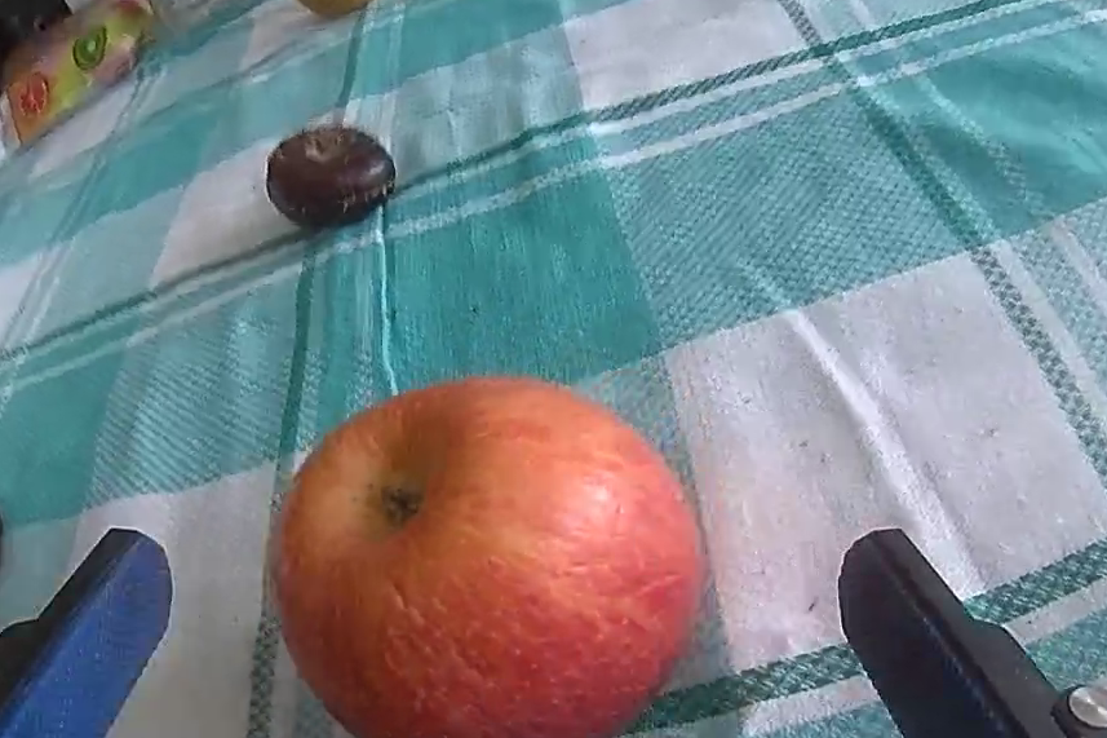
- If the two were slid sideways, each keeping its distance from the camera, until they overlapped in the picture, which of the dark brown fruit at [327, 179] or the red apple at [485, 551] would be partly hidden?
- the dark brown fruit
- If a curtain were drawn across the photo starting from the left edge, would the dark brown fruit at [327, 179] be hidden before the centre is?
- yes
